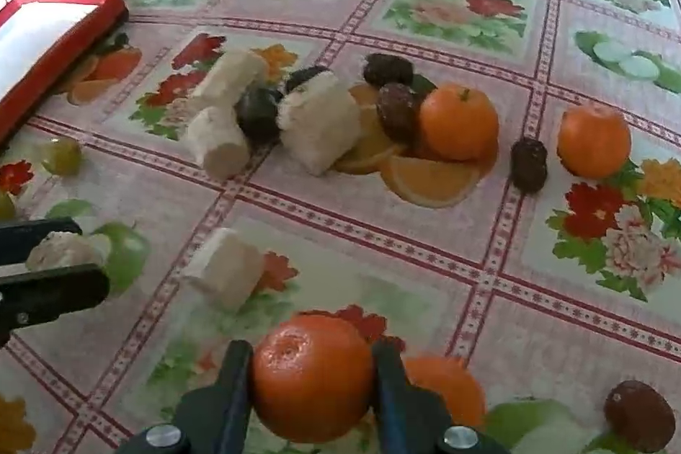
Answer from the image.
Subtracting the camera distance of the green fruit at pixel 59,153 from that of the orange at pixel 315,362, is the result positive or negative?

Negative.

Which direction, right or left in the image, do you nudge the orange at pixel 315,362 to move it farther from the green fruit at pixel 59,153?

Right.

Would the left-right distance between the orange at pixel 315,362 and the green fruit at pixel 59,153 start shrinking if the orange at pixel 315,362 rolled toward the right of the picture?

No.

